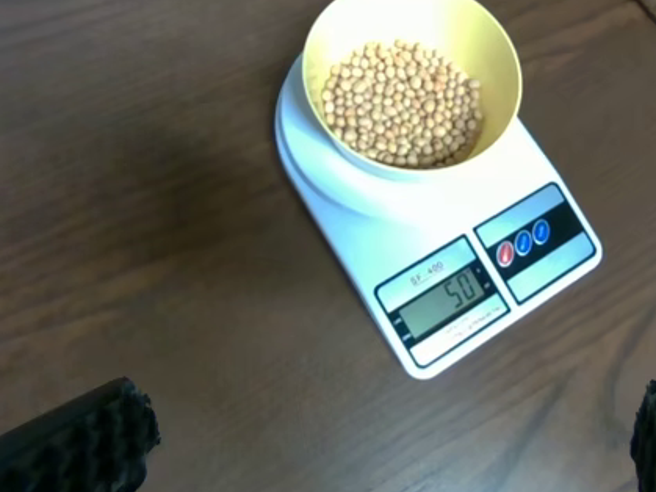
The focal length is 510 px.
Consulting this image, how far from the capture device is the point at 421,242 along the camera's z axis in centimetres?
30.3

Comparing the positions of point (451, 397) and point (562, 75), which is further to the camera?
point (562, 75)

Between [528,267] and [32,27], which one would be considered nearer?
[528,267]

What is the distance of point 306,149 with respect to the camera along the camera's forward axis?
30.2 cm

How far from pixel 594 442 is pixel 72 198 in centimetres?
35.6

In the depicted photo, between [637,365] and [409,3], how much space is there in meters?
0.27

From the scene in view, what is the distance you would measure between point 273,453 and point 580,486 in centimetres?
18.2

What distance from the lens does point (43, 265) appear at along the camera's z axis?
1.071 ft

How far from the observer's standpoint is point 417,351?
11.52 inches

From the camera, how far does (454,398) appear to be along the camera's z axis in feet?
0.99

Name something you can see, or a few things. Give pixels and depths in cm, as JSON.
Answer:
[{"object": "beans", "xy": [401, 104], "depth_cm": 30.1}]

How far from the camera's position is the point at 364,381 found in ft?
1.00

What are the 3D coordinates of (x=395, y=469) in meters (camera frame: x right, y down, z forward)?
(0.039, 0.129, 0.292)

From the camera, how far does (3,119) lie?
0.35 m

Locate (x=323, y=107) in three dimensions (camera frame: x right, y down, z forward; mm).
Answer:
(-2, -80, 296)

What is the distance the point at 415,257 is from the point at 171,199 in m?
0.16

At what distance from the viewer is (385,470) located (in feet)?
0.96

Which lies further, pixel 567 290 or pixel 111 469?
pixel 567 290
